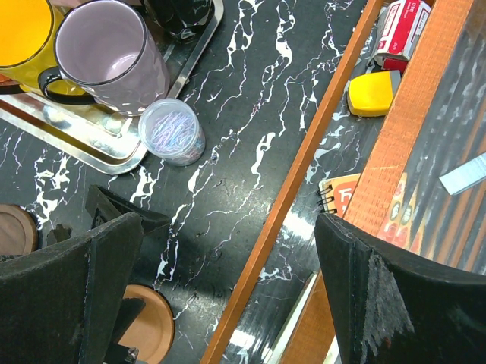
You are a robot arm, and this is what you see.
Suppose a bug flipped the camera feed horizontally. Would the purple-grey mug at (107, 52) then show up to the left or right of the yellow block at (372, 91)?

Right.

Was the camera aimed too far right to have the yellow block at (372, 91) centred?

No.

